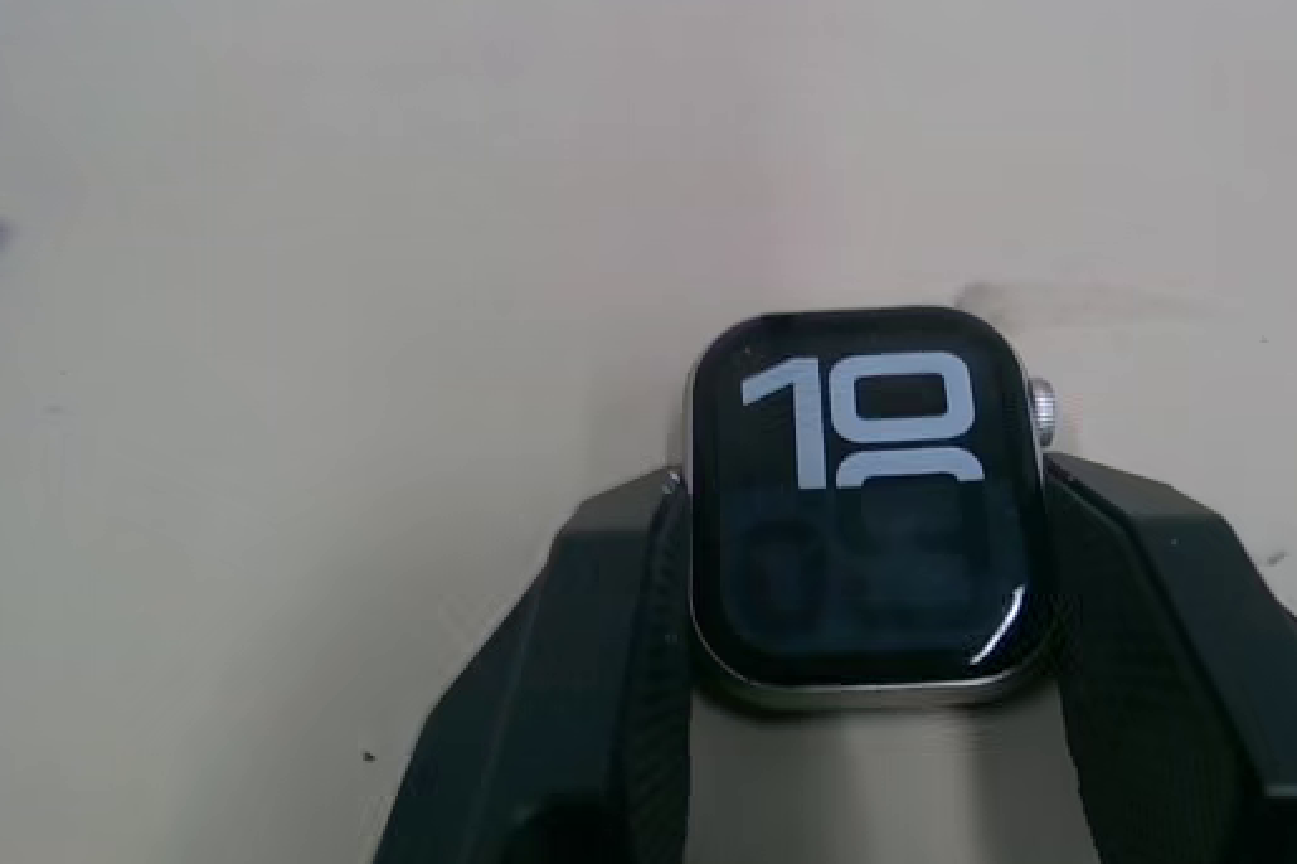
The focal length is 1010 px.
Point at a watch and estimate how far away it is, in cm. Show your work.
Position in the image: (867, 500)
Edges: (861, 312), (877, 707)
Size in the image = √((877 − 861)² + (707 − 312)²) = 395 px
Real size ≈ 3.9 cm
Depth = focal length × real size / size in the image = 1010 × 3.9 / 395 = 10.0 cm
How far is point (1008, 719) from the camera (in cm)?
9.9
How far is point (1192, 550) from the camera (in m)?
0.072
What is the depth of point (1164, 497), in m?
0.083
